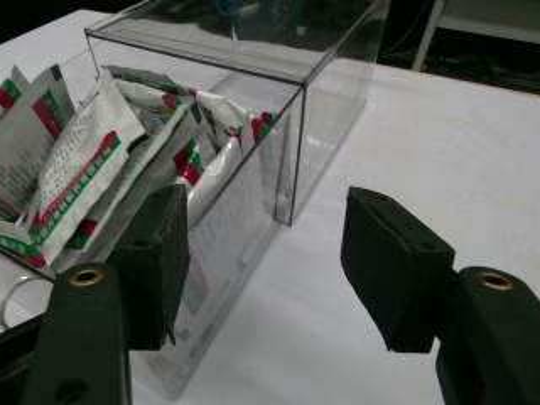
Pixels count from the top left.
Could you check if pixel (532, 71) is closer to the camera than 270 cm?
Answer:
yes
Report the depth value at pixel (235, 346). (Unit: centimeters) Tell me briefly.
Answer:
Seen from the camera, pixel (235, 346) lies at a depth of 20.1 cm.
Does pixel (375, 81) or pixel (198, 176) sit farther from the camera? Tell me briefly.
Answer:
In this photo, of pixel (375, 81) and pixel (198, 176), the more distant one is pixel (375, 81).
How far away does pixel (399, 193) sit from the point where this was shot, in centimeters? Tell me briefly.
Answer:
Measured from the camera, pixel (399, 193) is 28.9 cm away.
